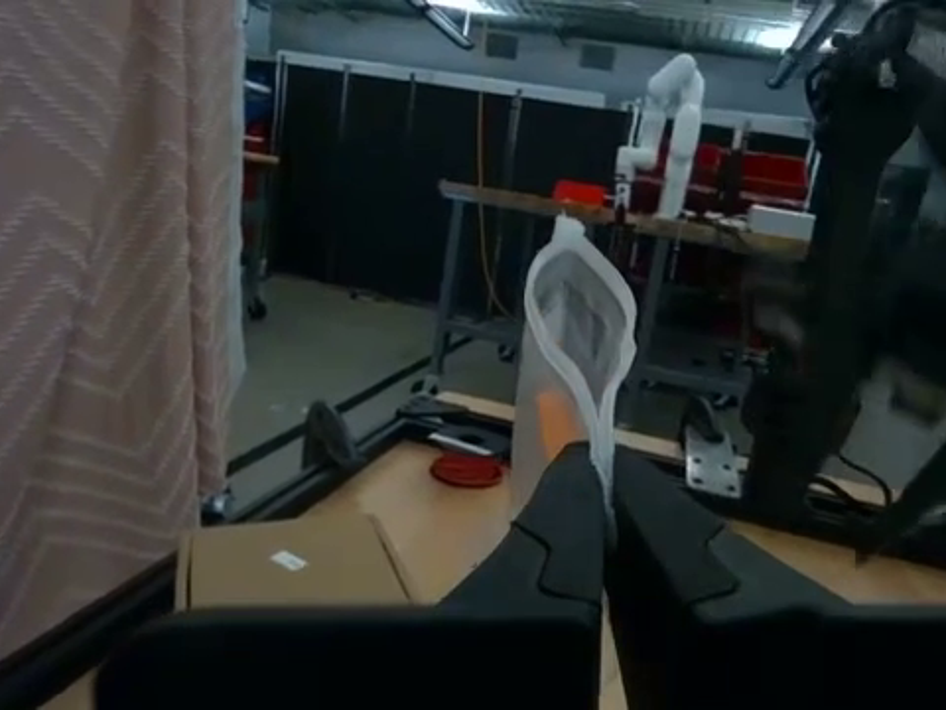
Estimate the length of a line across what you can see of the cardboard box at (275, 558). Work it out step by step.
Real size ≈ 10.6 cm
Edge pixels: (177, 560), (396, 556)
Size in pixels = sqrt((396 - 177)^2 + (560 - 556)^2) = 219 px
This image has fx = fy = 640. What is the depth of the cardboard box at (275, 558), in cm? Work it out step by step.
Depth = focal length * real size / size in pixels = 640 * 10.6 / 219 = 31.0 cm
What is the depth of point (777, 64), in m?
4.733
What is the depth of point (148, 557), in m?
1.115
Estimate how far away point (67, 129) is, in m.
0.862
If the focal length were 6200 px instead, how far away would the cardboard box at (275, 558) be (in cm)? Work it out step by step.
Depth = focal length * real size / size in pixels = 6200 * 10.6 / 219 = 300.1 cm
